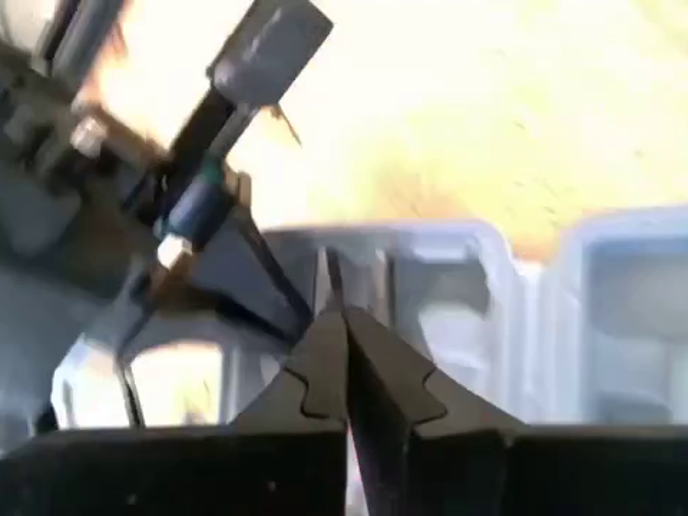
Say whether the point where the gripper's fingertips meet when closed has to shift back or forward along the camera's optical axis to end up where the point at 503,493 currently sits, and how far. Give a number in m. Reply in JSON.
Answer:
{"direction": "back", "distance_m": 0.068}

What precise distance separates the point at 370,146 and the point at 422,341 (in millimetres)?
85

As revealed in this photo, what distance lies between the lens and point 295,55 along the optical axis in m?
0.131

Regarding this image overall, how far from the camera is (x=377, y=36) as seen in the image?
19.8cm

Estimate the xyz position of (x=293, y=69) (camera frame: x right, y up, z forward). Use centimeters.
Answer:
(-1.5, 5.5, 13.3)

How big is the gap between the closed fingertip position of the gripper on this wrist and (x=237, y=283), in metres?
0.065

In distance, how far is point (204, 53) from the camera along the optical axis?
270 mm

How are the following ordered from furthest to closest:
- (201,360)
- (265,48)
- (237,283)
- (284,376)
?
(201,360) > (237,283) > (265,48) > (284,376)

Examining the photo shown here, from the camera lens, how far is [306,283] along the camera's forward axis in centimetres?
17.6

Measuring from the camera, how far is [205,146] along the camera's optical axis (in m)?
0.141

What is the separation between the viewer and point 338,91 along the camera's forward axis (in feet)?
0.681

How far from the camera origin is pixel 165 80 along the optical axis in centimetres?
29.3

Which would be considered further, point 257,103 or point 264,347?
point 264,347

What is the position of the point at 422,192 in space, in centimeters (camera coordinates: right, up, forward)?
(2.9, 2.5, 17.7)

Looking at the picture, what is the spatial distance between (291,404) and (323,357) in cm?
1.7

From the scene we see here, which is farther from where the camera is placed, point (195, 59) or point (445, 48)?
point (195, 59)

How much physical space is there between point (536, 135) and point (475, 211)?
0.100 feet

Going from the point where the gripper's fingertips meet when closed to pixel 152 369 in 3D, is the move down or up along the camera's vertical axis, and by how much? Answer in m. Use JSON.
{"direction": "down", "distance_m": 0.049}

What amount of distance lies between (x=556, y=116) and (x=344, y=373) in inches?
4.72

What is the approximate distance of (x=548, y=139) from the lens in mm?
152

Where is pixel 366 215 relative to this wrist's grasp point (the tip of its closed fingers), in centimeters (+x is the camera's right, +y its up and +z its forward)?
(0.8, 3.6, 8.3)

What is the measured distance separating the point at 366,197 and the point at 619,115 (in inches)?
3.53

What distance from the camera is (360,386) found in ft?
0.284

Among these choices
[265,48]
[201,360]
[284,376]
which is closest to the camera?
[284,376]

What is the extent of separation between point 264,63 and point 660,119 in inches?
4.38

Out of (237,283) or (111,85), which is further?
(111,85)

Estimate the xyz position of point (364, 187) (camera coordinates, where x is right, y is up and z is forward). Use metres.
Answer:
(0.008, 0.029, 0.194)
